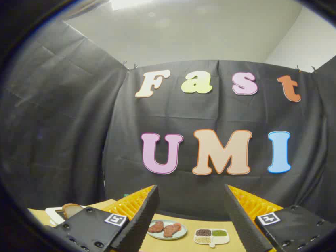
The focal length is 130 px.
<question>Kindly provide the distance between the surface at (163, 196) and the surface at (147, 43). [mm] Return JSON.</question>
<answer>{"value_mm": 2209}</answer>
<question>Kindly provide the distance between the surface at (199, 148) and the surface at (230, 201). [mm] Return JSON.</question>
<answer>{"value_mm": 656}</answer>
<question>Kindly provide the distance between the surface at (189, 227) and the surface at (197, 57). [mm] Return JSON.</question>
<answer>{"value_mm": 2365}</answer>
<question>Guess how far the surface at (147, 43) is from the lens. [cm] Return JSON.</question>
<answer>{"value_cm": 167.3}</answer>
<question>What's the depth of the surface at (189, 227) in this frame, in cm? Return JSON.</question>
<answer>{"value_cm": 48.5}</answer>
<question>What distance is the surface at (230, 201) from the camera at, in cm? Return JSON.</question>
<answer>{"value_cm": 9.7}</answer>
